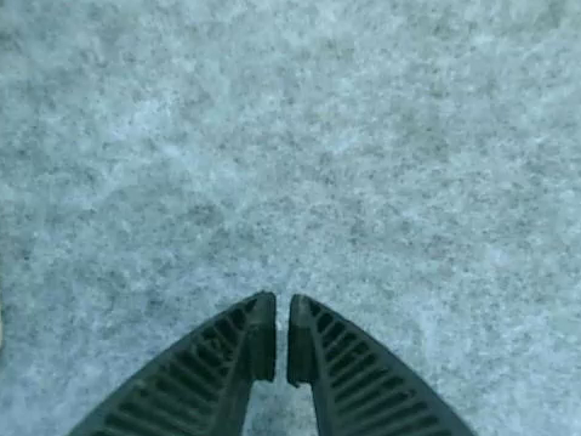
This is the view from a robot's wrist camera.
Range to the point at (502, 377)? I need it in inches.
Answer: roughly 5.1 in
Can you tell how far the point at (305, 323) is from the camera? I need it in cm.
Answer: roughly 11.1 cm
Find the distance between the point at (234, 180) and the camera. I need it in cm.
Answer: roughly 13.7 cm
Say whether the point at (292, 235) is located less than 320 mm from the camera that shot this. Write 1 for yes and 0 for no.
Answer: 1
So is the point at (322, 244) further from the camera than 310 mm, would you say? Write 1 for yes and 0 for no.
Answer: 0
